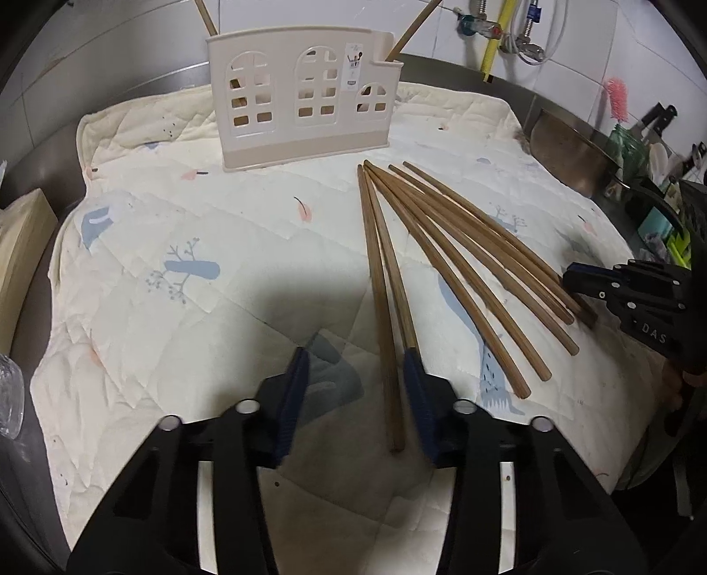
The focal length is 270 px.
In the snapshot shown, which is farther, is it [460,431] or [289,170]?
[289,170]

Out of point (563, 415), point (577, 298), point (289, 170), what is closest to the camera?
point (563, 415)

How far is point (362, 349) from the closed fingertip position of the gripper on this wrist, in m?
0.010

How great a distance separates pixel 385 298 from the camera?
15.9cm

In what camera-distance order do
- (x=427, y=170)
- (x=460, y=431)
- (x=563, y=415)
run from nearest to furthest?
(x=460, y=431), (x=563, y=415), (x=427, y=170)

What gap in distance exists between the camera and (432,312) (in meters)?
0.156

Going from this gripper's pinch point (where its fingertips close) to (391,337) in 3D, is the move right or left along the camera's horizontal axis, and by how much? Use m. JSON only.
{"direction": "right", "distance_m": 0.019}

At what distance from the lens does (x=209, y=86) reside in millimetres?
216

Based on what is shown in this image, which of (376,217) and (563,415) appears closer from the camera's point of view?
(563,415)

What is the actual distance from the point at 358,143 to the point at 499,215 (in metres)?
0.166

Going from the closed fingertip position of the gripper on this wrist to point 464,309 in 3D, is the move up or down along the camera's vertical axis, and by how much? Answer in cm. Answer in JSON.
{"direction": "up", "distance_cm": 2.0}

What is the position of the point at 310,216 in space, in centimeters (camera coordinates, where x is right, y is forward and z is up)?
(-3.4, 20.0, 5.3)

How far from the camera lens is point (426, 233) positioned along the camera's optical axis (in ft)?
0.656

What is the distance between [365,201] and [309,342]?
127 mm

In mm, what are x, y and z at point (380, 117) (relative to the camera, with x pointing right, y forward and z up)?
(27, 255, 184)

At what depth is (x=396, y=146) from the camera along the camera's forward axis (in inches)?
11.64

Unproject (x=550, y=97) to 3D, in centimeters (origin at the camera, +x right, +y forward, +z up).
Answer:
(44.7, 38.7, 43.4)

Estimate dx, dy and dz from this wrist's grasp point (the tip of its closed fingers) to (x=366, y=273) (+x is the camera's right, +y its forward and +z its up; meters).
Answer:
(0.006, 0.041, 0.043)

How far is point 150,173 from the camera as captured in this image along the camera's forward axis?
0.218 meters

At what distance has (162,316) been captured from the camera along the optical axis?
0.135m

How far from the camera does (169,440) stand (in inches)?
2.16

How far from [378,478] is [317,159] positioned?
0.272m

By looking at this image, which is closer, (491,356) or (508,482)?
(508,482)

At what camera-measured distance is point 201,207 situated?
0.649 feet

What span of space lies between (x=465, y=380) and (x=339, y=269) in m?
0.100

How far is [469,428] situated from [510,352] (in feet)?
0.315

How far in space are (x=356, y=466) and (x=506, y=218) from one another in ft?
0.786
